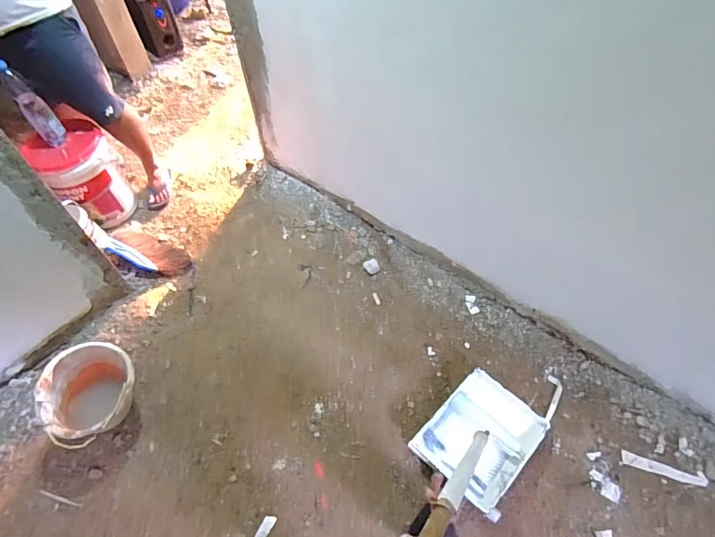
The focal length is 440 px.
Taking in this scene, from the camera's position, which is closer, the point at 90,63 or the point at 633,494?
the point at 633,494

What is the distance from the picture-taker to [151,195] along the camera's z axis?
2005 mm

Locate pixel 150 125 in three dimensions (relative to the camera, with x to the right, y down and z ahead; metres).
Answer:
(-1.121, -0.770, 2.352)

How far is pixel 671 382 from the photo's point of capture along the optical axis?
1.41 meters

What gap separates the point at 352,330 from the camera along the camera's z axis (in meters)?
1.59

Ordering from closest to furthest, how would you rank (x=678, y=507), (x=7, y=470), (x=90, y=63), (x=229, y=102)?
(x=678, y=507) → (x=7, y=470) → (x=90, y=63) → (x=229, y=102)

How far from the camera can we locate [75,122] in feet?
5.83

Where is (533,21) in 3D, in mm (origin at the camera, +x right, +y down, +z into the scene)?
(519, -727, 1280)

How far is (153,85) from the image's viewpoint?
8.130 ft

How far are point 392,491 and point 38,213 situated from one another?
1359 mm

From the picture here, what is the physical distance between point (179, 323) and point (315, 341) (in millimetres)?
549

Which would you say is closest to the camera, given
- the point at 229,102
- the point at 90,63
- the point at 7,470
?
the point at 7,470

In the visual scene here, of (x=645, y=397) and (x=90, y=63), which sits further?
(x=90, y=63)

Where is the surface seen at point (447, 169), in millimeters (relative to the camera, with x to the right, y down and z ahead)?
(337, -373, 1639)

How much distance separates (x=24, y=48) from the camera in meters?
1.50

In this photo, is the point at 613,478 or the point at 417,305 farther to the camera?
the point at 417,305

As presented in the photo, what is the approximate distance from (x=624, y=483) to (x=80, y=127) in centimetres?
237.0

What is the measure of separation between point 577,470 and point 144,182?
2136mm

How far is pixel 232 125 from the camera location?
2.28 meters

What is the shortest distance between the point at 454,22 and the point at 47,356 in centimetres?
178.1

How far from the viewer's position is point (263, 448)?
1.40 meters

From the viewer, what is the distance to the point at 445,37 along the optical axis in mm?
1364

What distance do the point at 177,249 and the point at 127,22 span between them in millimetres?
1383
